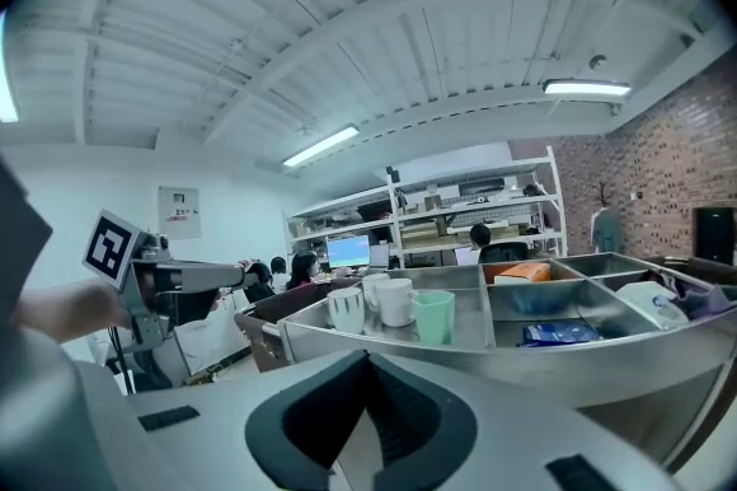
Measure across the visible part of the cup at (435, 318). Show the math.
Real span ≈ 6.2 cm
Endpoints: (414, 318), (454, 318)
Span in the image = 454 − 414 = 40 px
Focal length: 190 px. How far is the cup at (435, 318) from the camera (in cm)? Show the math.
Depth = focal length × real span / span in the image = 190 × 6.2 / 40 = 29.4 cm
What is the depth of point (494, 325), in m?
0.330
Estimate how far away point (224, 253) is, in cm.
207.8
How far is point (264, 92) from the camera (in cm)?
138.6
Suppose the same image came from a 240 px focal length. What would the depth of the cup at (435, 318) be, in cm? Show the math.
Depth = focal length × real span / span in the image = 240 × 6.2 / 40 = 37.2 cm
